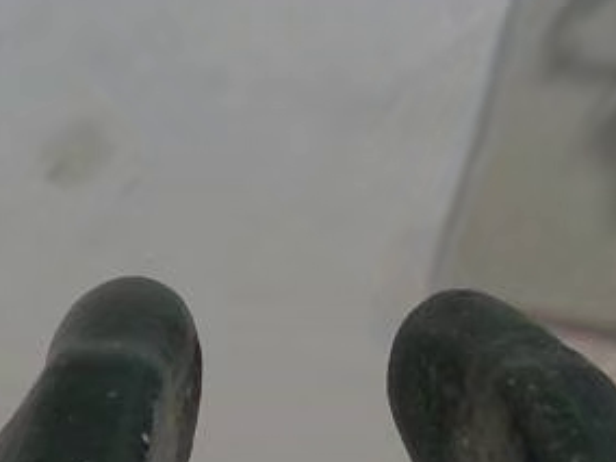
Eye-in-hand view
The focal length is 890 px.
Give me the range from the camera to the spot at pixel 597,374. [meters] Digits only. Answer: 0.078
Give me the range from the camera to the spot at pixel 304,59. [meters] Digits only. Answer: 0.323
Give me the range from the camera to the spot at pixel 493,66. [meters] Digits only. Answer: 0.325
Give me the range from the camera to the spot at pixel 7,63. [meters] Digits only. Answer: 0.318
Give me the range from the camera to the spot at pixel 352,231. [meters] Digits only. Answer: 0.342
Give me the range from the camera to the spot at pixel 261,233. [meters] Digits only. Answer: 0.341
